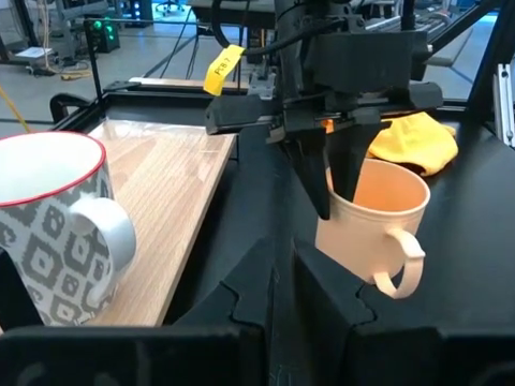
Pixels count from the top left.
Q: Two claims: the handle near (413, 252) is to the left of the white patterned mug, or the handle is to the right of the white patterned mug, from the camera's view. Which direction appears in the false claim: left or right?
A: left
Q: If a laser dot intended for the handle fell on the white patterned mug, would the dot be off to the left or right of where it should be?
A: left
